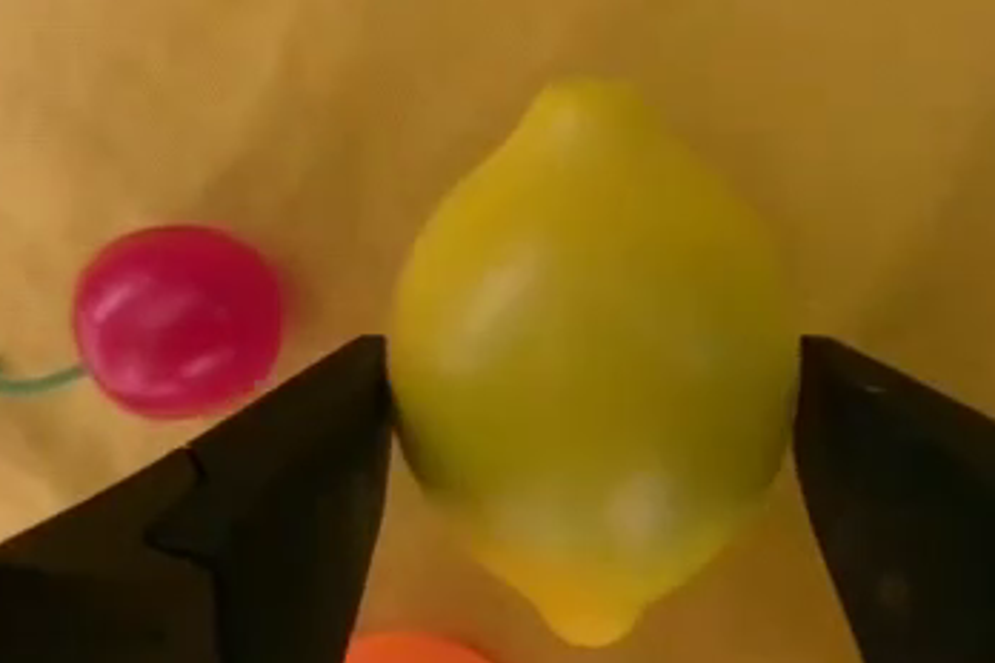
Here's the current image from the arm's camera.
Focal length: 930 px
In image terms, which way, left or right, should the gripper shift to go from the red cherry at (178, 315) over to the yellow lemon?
Right.

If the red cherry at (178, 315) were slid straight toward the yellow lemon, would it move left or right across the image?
Right.

